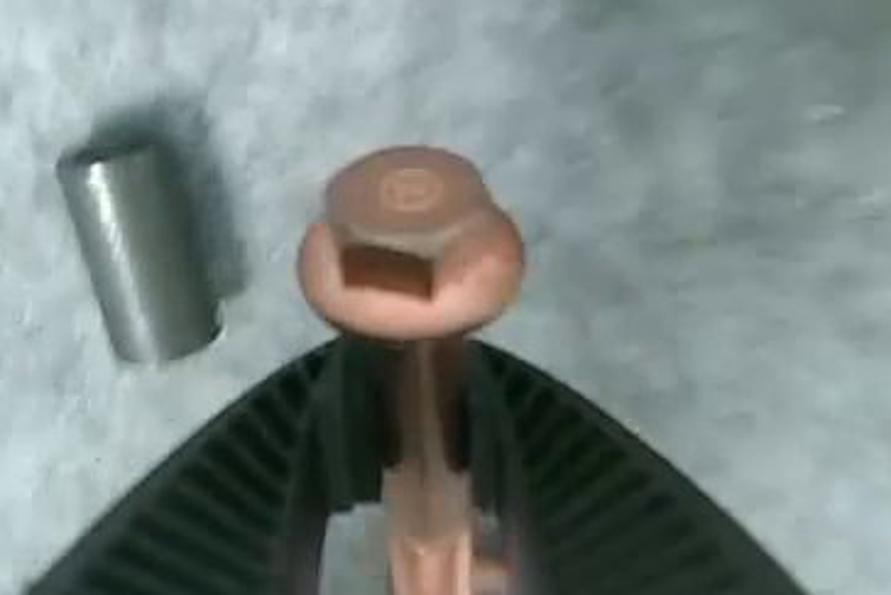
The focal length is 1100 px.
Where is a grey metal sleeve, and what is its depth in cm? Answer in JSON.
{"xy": [126, 197], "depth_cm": 16.5}
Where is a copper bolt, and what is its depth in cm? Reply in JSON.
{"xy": [414, 258], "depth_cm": 10.8}
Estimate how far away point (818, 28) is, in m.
0.177
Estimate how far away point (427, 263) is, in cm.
10.8
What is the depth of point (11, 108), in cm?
17.4
